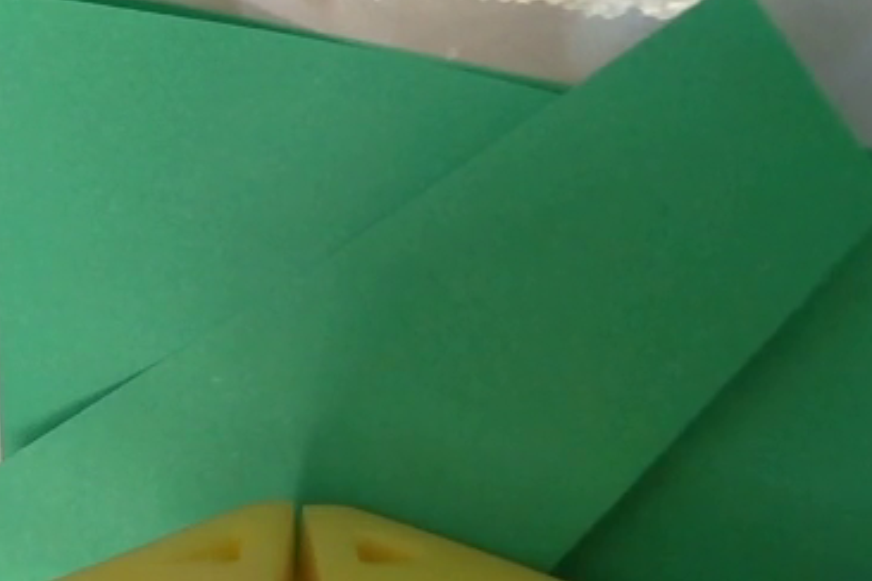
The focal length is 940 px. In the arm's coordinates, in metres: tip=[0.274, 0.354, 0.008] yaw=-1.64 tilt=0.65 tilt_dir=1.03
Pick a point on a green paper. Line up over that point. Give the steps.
Green paper: at (456, 377)
Spot straight below the gripper: (309, 543)
Offset right in the image: about 0.017 m
Offset up in the image: about 0.023 m
Image right, in the arm's axes = (cos(yaw), sin(yaw)) = (cos(-1.64), sin(-1.64)) = (-0.069, -0.998)
Image up, in the arm's axes = (-sin(yaw), cos(yaw)) = (0.998, -0.069)
Move = offset right * image right + offset up * image up = 0.017 * (-0.069, -0.998) + 0.023 * (0.998, -0.069) = (0.022, -0.019) m
New position = tip + move = (0.274, 0.354) + (0.022, -0.019) = (0.296, 0.335) m
Distance to move = sqrt(0.022^2 + (-0.019)^2) = 0.029 m
Lined up before moving (within 0.02 m)? 0.029 >= 0.02, so no
